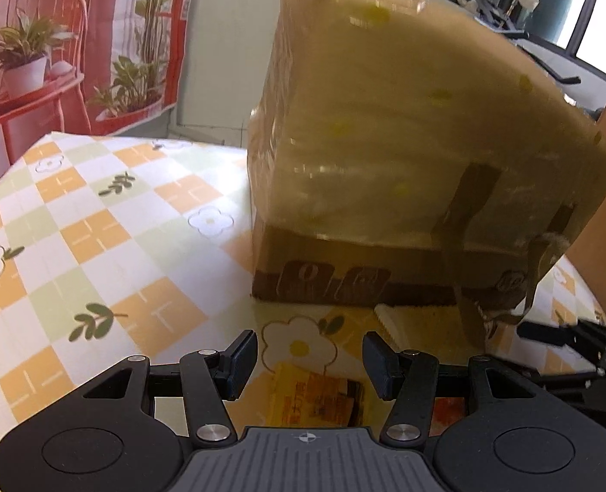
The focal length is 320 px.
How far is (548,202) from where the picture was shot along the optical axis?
0.18 meters

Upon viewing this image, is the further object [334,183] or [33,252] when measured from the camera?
[33,252]

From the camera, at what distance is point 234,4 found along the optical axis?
1.07m

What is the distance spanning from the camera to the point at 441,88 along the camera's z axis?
0.416 ft

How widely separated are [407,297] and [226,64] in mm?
1405

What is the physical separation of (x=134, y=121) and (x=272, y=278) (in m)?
1.06

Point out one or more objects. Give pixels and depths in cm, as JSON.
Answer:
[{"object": "flowered tabletop", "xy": [99, 238], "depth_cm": 24.0}, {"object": "small yellow-orange snack packet", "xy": [314, 397], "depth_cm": 18.6}]

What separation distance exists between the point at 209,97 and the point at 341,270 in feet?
4.70

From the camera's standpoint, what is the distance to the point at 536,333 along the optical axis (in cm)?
23.7

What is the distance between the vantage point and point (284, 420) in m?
0.17

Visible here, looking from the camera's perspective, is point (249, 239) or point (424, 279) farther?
point (249, 239)

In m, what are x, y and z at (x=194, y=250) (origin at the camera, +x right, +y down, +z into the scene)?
(-0.091, 0.003, 0.257)

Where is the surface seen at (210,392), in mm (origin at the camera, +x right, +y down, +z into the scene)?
(-24, 38, 74)

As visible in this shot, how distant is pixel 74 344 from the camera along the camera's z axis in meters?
0.17

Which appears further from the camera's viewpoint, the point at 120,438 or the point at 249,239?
the point at 249,239

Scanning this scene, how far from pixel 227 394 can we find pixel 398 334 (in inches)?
6.94

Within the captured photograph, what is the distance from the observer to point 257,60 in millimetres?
1275

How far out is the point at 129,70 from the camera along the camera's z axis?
83.1 centimetres
